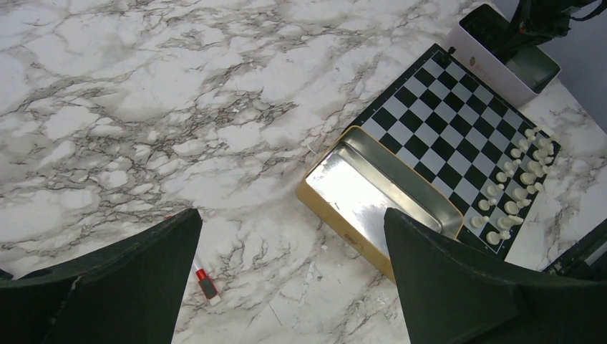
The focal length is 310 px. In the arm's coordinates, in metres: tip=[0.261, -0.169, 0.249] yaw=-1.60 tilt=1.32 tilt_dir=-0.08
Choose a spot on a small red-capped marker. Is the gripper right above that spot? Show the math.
Small red-capped marker: pixel (205, 282)
Going straight down, the gripper lands at: (256, 278)
Gap right in the picture ≈ -0.054 m
Gap up in the picture ≈ -0.007 m
Picture right, in the arm's axes = (cos(yaw), sin(yaw)) = (cos(-1.60), sin(-1.60)) = (-0.029, -1.000)
Picture up, in the arm's axes = (-sin(yaw), cos(yaw)) = (1.000, -0.029)
Move = gap right × picture right + gap up × picture up = -0.054 × (-0.029, -1.000) + (-0.007) × (1.000, -0.029) = (-0.005, 0.054) m
Target = tip + move = (0.261, -0.169) + (-0.005, 0.054) = (0.256, -0.115) m
Length of the move = √((-0.005)² + 0.054²) = 0.054 m
Lined up (within 0.02 m)? 0.054 ≥ 0.02, so no
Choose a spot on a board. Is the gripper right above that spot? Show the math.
Board: pixel (439, 118)
Going straight down, the gripper lands at: (256, 278)
Gap right in the picture ≈ 0.271 m
Gap up in the picture ≈ 0.247 m
Picture right, in the arm's axes = (cos(yaw), sin(yaw)) = (cos(-1.60), sin(-1.60)) = (-0.029, -1.000)
Picture up, in the arm's axes = (-sin(yaw), cos(yaw)) = (1.000, -0.029)
Move = gap right × picture right + gap up × picture up = 0.271 × (-0.029, -1.000) + 0.247 × (1.000, -0.029) = (0.239, -0.278) m
Target = tip + move = (0.261, -0.169) + (0.239, -0.278) = (0.500, -0.447) m
Length of the move = √(0.239² + (-0.278)²) = 0.367 m
Lined up (within 0.02 m)? 0.367 ≥ 0.02, so no
